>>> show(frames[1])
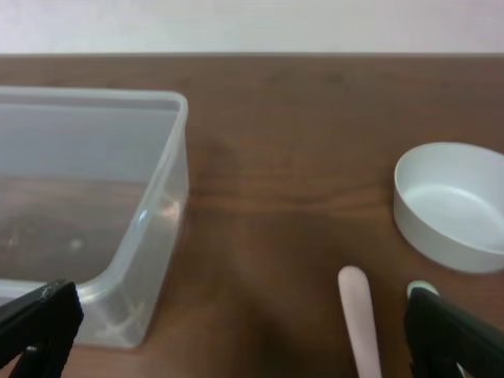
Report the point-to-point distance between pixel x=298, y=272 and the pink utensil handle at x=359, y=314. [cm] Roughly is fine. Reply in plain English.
Close to 5 cm.
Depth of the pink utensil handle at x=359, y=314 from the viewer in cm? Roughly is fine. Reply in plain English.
I'd estimate 25 cm.
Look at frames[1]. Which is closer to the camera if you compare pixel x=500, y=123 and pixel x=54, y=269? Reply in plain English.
Pretty sure it's pixel x=54, y=269.
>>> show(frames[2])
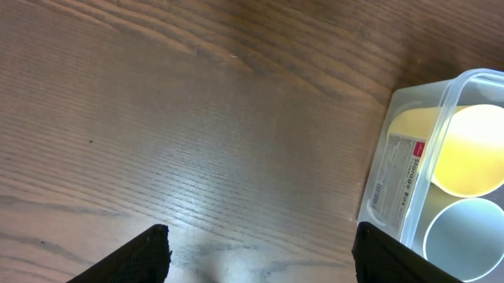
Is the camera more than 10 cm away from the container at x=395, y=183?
Yes.
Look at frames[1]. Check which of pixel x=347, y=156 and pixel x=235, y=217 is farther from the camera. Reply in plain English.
Pixel x=347, y=156, I'd say.
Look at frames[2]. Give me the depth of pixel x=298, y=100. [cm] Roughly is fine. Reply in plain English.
It's roughly 28 cm from the lens.
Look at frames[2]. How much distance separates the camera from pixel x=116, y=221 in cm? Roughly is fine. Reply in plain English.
Depth: 29 cm.
